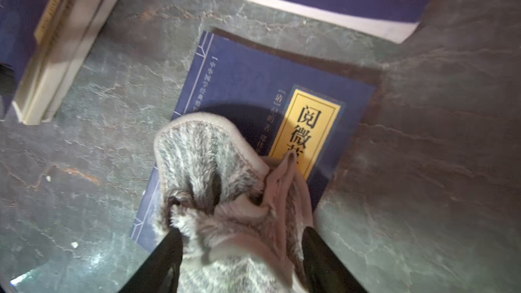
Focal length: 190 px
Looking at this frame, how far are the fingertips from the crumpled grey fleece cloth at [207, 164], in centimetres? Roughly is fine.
6 cm
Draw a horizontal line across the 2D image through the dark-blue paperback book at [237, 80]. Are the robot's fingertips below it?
yes
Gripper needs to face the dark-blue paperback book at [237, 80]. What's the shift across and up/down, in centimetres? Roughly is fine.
left 0 cm, then up 5 cm
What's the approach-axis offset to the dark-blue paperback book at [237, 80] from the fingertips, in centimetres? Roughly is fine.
9 cm
